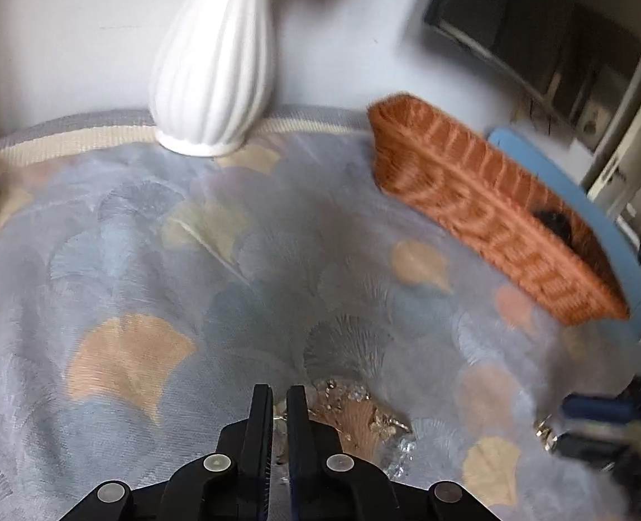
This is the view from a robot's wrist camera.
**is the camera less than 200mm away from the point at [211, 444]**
Yes

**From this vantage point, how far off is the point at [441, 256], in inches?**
About 10.1in

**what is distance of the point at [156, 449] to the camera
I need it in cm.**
About 10.3cm

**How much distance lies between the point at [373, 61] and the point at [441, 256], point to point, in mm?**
About 272mm

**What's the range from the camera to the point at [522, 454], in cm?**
About 15.3cm

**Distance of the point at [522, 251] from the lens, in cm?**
About 24.5cm

